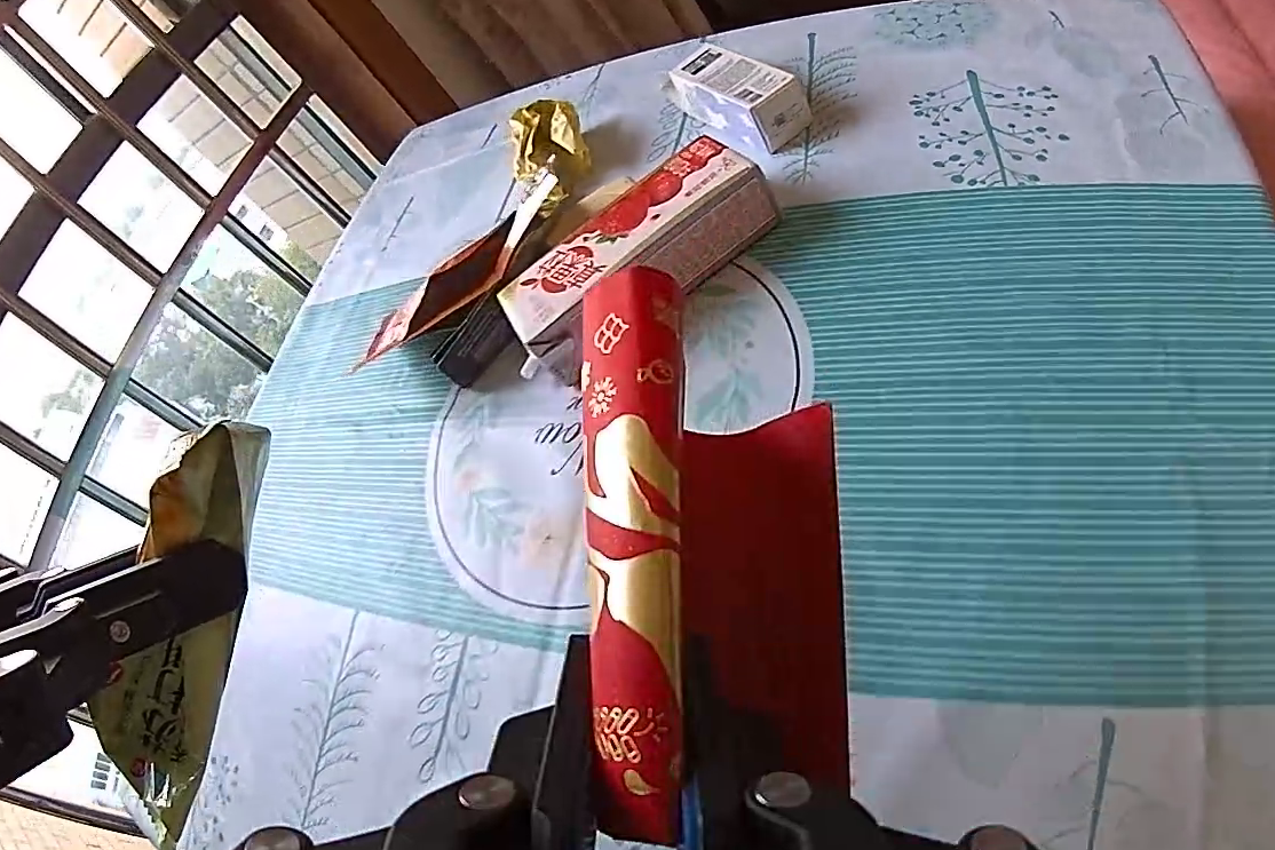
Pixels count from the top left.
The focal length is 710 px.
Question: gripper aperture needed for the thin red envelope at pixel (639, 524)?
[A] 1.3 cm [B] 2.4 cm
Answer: [A]

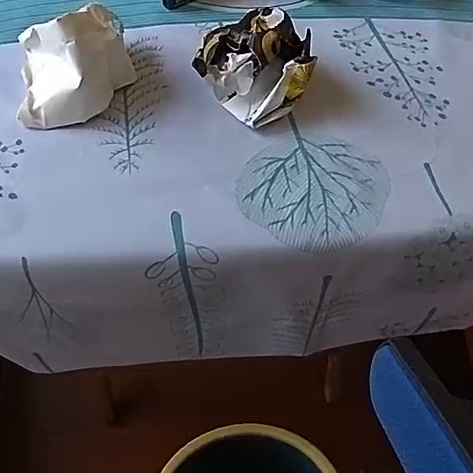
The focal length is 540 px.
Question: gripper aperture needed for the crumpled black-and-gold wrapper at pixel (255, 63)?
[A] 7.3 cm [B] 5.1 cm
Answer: [A]

